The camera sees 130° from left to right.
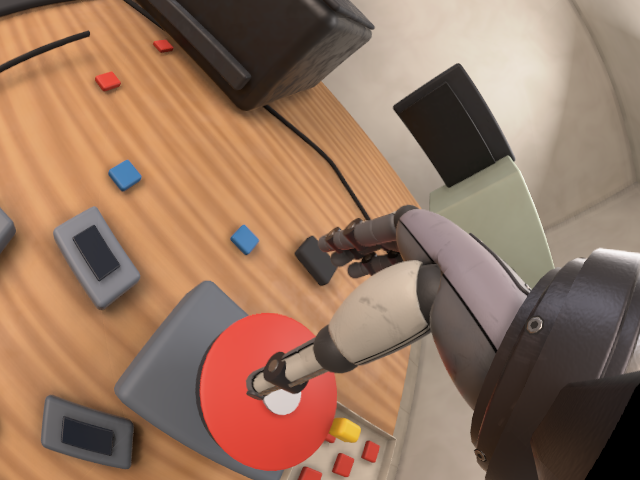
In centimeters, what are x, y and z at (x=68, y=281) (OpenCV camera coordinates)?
(-33.7, 5.6, 27.1)

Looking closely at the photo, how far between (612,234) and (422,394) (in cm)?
210.4

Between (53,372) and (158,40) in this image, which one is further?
(158,40)

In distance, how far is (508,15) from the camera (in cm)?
127.6

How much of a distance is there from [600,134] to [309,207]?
2635 mm

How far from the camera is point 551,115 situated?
1.575 metres

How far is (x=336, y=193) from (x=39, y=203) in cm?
73.7

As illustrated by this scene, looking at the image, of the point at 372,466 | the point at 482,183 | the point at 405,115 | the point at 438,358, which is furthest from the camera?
the point at 438,358

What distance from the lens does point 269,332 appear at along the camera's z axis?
25.5 centimetres

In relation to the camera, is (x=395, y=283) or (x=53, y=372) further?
(x=53, y=372)

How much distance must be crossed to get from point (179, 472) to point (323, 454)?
0.904 ft

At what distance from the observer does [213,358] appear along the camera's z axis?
0.673 ft

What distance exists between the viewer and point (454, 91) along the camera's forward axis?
118.0 cm

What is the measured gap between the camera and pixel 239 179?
57.8 centimetres

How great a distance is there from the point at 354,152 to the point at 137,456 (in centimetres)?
110.1

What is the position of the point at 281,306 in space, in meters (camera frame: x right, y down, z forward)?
(-0.073, 0.127, 0.526)

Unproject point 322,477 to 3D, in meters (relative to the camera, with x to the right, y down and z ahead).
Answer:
(0.005, 0.448, 0.403)

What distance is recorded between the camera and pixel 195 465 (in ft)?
0.933

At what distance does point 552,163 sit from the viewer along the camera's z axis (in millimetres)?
1785

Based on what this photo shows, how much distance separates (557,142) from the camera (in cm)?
166.9

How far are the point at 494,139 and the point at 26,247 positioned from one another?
1747mm

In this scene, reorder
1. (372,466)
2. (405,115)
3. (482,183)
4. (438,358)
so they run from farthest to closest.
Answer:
1. (438,358)
2. (405,115)
3. (482,183)
4. (372,466)

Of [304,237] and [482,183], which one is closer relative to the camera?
[304,237]
